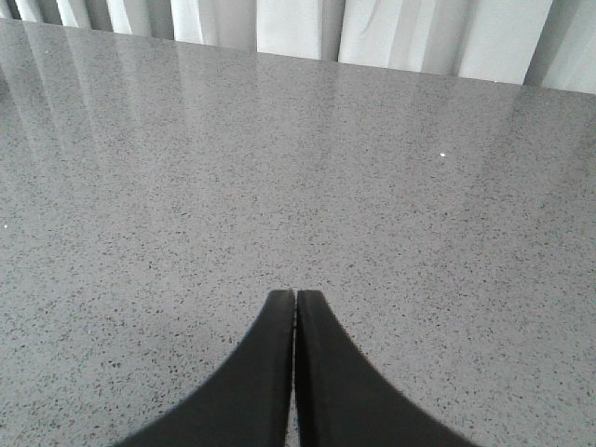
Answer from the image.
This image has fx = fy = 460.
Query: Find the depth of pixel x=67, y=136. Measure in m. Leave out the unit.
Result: 0.541
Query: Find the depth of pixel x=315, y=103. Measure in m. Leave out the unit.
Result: 0.621
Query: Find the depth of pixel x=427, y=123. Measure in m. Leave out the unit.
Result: 0.597
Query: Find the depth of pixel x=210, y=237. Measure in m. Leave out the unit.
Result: 0.436
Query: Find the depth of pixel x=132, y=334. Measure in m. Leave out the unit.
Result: 0.358
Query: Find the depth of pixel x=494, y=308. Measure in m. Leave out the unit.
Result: 0.391
